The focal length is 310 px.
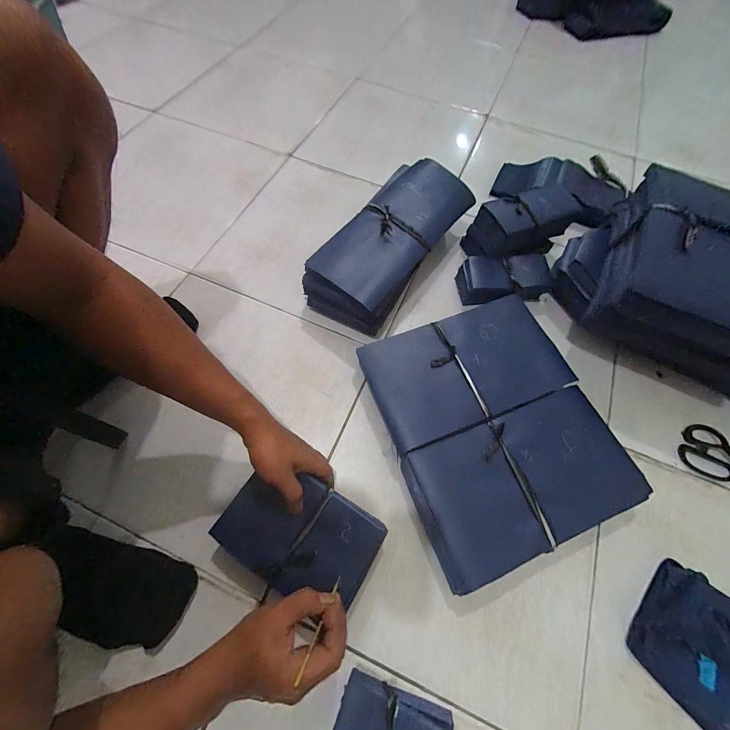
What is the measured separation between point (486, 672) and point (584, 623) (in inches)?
5.72

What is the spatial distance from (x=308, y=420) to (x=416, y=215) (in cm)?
40.1

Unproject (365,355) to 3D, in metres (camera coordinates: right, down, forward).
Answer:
(0.000, -0.015, 0.507)

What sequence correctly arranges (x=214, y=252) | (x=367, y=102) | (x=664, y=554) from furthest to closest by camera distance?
(x=367, y=102)
(x=214, y=252)
(x=664, y=554)

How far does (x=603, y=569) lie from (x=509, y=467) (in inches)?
7.22

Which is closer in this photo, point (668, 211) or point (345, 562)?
point (345, 562)

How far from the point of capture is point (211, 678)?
0.278 meters

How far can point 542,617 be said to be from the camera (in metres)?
0.406

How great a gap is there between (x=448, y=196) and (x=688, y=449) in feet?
1.931

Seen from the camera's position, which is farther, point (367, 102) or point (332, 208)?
point (367, 102)

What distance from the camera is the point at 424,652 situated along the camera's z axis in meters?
0.387

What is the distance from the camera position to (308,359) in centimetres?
54.5

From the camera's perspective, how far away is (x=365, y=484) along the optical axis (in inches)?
18.25

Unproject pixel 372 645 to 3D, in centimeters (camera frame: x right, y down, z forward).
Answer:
(0.9, 34.8, 38.6)

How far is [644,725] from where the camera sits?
367 millimetres

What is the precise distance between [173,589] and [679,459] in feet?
2.491

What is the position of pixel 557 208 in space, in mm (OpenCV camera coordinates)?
(373, -304, 602)

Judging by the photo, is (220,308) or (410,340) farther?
(220,308)

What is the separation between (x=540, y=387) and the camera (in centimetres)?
48.9

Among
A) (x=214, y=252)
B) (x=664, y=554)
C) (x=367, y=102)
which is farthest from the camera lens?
(x=367, y=102)

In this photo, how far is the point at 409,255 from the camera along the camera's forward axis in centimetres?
53.2

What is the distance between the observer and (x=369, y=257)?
51.1cm

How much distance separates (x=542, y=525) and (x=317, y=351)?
41.8 centimetres
